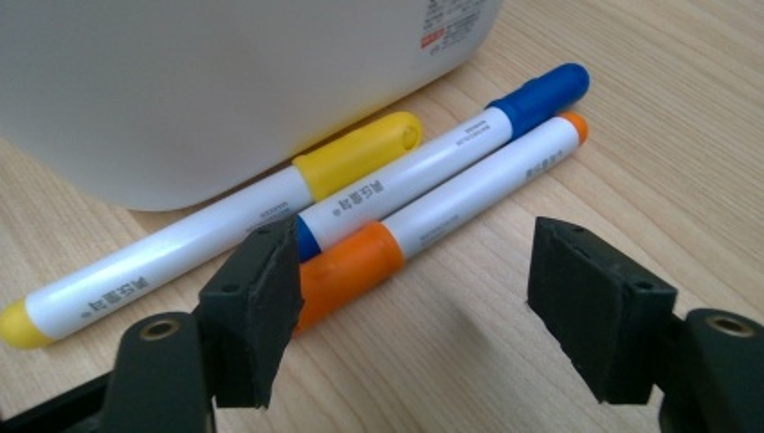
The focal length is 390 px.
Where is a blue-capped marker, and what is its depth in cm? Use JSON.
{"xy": [366, 201], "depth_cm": 12.2}
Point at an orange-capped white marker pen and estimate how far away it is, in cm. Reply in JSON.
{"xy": [343, 273], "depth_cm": 11.2}
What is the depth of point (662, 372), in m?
0.06
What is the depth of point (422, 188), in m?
0.13
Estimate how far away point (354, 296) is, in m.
0.12
